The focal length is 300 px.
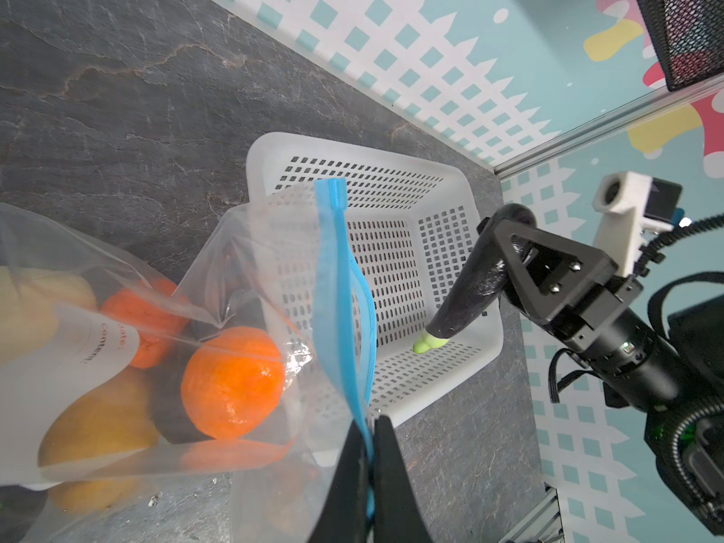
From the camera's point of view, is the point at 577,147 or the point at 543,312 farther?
the point at 577,147

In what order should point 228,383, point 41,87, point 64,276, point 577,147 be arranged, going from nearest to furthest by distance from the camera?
point 228,383 < point 64,276 < point 41,87 < point 577,147

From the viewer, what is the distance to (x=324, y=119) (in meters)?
0.43

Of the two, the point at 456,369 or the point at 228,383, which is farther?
the point at 456,369

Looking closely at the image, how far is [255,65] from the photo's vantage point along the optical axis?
0.38m

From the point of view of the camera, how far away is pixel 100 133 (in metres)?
0.27

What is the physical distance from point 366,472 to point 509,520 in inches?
26.30

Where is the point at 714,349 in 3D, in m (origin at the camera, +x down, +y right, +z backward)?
(0.050, 0.243, -0.206)

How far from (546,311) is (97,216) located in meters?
0.37

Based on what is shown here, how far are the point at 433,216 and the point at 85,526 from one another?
508mm

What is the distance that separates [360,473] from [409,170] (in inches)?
14.70

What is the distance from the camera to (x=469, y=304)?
0.29 m

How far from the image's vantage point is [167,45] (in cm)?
31.8

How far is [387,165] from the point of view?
36.1 centimetres

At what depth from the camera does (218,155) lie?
0.33 metres

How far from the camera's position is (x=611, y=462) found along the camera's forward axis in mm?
612

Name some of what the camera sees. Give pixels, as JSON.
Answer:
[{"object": "blue zipper", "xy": [337, 281]}]

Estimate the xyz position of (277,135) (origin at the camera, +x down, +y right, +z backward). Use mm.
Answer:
(-111, -73, -263)
